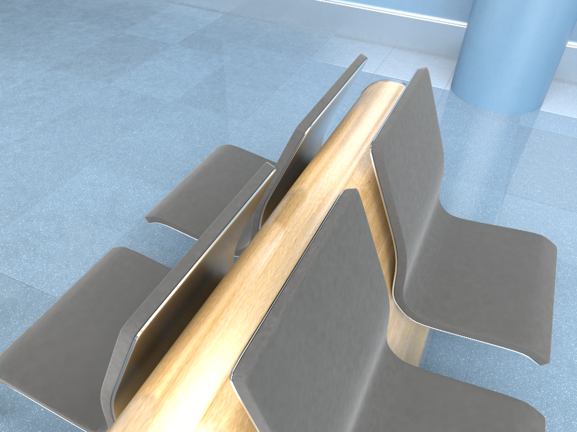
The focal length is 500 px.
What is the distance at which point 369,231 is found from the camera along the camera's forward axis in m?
1.08

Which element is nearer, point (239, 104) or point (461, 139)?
point (461, 139)

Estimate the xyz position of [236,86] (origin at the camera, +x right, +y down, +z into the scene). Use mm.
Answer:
(-336, -847, 3258)

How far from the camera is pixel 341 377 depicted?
0.95 meters

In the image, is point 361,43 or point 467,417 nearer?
point 467,417

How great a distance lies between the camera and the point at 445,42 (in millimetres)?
3645

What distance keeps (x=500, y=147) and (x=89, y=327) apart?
2.37m

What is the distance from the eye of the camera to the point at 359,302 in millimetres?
1026

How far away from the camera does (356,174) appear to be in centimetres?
125

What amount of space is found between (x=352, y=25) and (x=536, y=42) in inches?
58.2

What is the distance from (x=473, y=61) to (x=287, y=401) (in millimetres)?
2819

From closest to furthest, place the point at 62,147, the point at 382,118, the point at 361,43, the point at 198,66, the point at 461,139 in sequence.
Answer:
1. the point at 382,118
2. the point at 62,147
3. the point at 461,139
4. the point at 198,66
5. the point at 361,43

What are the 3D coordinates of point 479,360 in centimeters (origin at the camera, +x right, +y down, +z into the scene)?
(67, 51, 176)

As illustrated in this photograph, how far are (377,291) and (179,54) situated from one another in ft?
9.78

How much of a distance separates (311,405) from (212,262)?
1.21 feet

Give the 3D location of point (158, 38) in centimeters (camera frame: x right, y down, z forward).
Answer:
(-99, -135, 380)

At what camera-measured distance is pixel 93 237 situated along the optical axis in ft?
7.09

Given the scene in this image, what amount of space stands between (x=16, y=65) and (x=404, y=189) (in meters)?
3.14

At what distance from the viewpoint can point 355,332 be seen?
1.01 metres

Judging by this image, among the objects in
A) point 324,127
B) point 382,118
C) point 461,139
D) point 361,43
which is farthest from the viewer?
point 361,43

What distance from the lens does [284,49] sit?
3725mm

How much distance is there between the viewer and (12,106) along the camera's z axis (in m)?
2.97
